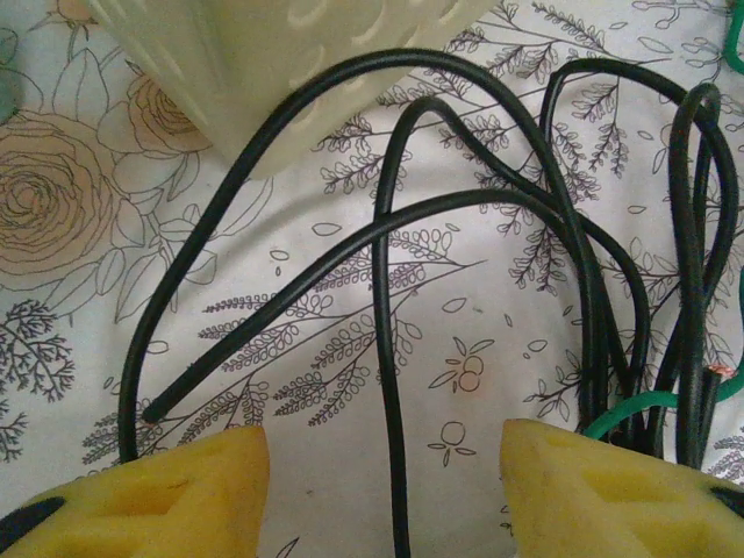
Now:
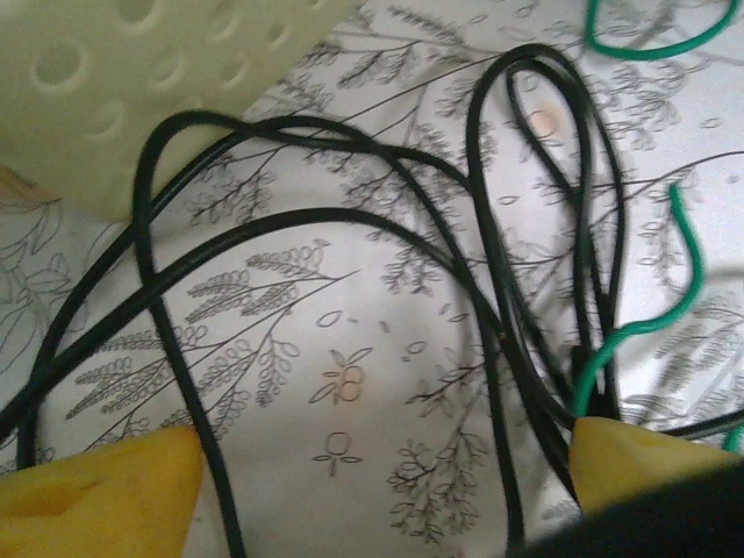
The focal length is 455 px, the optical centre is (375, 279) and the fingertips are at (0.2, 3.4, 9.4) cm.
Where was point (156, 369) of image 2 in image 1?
[279, 333]
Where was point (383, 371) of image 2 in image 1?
[503, 365]
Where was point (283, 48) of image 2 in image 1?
[447, 25]
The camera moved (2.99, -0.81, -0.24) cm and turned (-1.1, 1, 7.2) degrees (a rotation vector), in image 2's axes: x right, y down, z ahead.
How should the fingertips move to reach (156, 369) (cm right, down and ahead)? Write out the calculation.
Match in image 1: (279, 333)
Lens distortion: small
Without the rotation = (279, 333) rotated by (1.1, -1, -7.2) degrees = (278, 336)
Shift in x = 278 − 156 = 122 px
Pixels from centre = 278 − 375 = -97 px
Depth = (focal length × move right − pixels from centre × move ahead) ÷ shift = (455 × 2.99 − (-97) × (-0.24)) ÷ 122 = (1360.45 − 23.28) ÷ 122 = 1337.17 ÷ 122 = 11.0 cm
Right of the camera = (x − centre x) × depth ÷ focal length = (156 − 375) × 11.0 ÷ 455 = -5.3 cm
Down from the camera = (y − centre y) × depth ÷ focal length = (369 − 279) × 11.0 ÷ 455 = 2.2 cm
Offset = (right, down, depth) − fingertips = (-5.3, 2.2, 11.0) − (0.2, 3.4, 9.4) = (-5.5, -1.2, 1.6) cm
Between the fingers? no
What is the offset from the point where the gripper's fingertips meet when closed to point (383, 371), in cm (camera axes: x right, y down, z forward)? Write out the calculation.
Match in image 1: (503, 365)
Lens distortion: small
Without the rotation = (503, 365) rotated by (1.1, -1, -7.2) degrees = (503, 340)
Shift in x = 503 − 383 = 120 px
Pixels from centre = 503 − 375 = 128 px
Depth = (focal length × move right − pixels from centre × move ahead) ÷ shift = (455 × 2.99 − 128 × (-0.24)) ÷ 120 = (1360.45 − (-30.72)) ÷ 120 = 1391.17 ÷ 120 = 11.6 cm
Right of the camera = (x − centre x) × depth ÷ focal length = (383 − 375) × 11.6 ÷ 455 = 0.2 cm
Down from the camera = (y − centre y) × depth ÷ focal length = (371 − 279) × 11.6 ÷ 455 = 2.3 cm
Offset = (right, down, depth) − fingertips = (0.2, 2.3, 11.6) − (0.2, 3.4, 9.4) = (0.0, -1.1, 2.2) cm
Between the fingers? no
